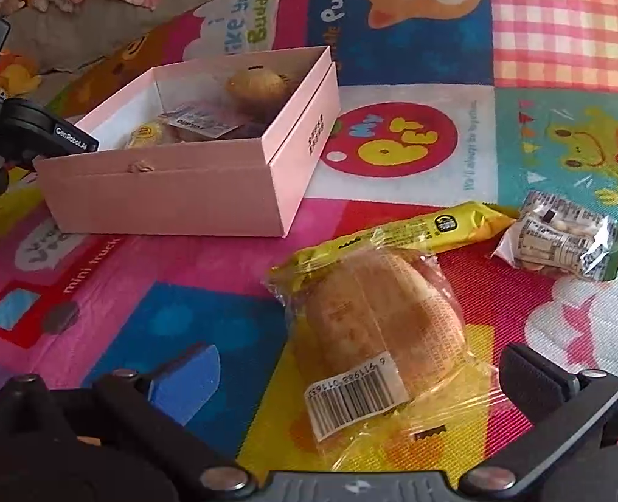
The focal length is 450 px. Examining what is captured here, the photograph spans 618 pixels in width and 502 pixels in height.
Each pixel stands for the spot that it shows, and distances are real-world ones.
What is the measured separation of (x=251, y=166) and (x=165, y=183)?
62 mm

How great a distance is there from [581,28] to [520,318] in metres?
0.338

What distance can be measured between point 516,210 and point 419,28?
256 mm

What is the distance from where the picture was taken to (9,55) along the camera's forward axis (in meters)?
1.271

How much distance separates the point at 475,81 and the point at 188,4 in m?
1.017

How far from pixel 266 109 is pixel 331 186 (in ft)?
0.315

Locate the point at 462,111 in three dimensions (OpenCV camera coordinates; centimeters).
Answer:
(13.8, -12.7, 38.2)

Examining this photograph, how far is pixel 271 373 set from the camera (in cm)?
20.7

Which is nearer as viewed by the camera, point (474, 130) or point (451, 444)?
point (451, 444)

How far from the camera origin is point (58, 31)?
4.197 ft

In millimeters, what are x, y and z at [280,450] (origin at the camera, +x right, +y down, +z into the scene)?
(-13, 82, 175)

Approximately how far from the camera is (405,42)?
419 millimetres

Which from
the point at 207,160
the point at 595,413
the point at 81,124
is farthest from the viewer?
the point at 81,124

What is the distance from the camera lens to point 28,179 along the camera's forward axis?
44.9 cm

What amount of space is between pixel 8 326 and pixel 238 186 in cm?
18.2

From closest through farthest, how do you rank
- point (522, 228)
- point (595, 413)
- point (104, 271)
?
point (595, 413)
point (522, 228)
point (104, 271)

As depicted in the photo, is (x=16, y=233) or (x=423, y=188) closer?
(x=423, y=188)

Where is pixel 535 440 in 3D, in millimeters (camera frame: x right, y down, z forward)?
(36, 32, 63)

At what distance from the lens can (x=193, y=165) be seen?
265 mm

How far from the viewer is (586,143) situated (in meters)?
0.316

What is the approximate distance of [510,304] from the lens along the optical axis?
0.213 m

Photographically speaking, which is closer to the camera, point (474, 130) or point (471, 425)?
point (471, 425)

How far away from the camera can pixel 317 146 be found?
34.3 centimetres
